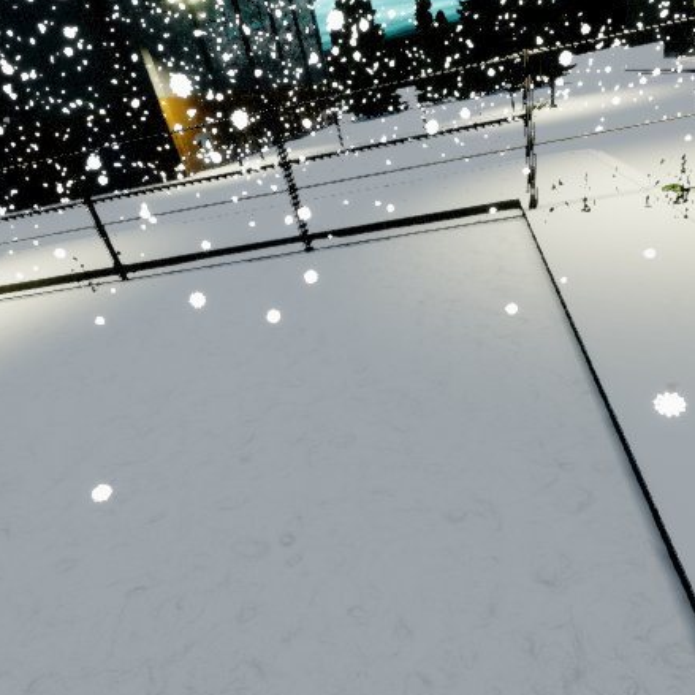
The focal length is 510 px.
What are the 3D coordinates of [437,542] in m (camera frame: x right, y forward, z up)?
(0.69, 3.68, -1.47)

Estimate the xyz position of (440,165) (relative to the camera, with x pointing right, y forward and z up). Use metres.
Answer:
(3.87, 20.62, 7.29)

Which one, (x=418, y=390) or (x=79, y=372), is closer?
(x=418, y=390)

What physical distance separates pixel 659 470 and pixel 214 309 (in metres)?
8.26

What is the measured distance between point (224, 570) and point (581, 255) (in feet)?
22.4

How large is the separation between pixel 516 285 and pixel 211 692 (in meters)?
6.52

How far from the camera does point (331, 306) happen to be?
873 cm

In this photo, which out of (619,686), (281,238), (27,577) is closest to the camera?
(619,686)

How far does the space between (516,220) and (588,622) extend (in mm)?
9404

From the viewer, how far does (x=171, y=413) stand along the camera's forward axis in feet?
21.7

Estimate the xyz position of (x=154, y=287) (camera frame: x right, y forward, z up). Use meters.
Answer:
(-4.47, 12.57, 1.37)

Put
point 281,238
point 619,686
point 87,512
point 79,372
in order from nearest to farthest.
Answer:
point 619,686 < point 87,512 < point 79,372 < point 281,238

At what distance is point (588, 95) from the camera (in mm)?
34132

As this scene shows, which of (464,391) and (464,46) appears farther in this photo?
(464,46)

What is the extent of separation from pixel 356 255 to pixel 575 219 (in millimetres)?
4505

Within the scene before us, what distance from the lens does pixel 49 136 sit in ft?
127

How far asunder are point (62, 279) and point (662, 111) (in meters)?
23.7

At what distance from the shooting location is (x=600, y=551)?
3.24m

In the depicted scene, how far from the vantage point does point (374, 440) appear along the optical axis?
16.5 ft

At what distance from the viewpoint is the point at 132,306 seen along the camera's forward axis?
11505mm

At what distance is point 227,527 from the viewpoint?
4.42 metres

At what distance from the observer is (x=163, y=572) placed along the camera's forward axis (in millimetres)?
4152

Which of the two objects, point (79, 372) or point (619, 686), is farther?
point (79, 372)
